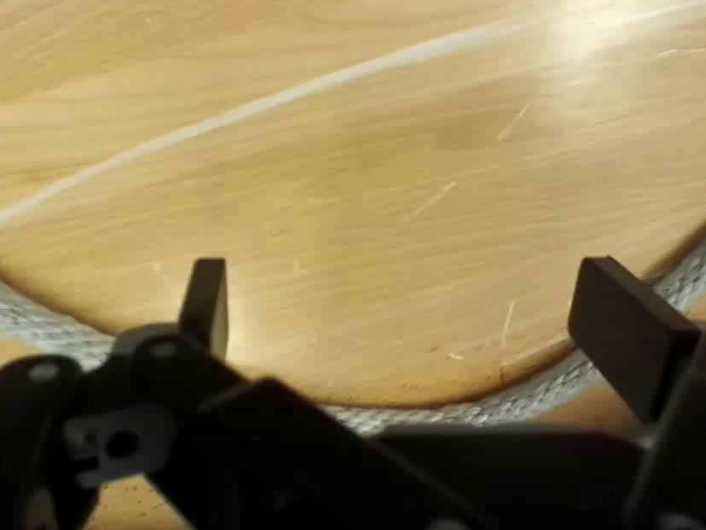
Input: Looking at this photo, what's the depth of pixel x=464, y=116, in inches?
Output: 10.2
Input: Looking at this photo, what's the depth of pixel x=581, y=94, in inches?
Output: 10.6
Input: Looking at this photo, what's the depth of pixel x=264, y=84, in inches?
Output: 9.2
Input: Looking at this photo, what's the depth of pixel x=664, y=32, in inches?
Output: 10.5
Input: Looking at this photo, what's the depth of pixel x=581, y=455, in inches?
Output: 3.7
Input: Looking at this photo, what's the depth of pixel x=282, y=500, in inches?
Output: 3.2
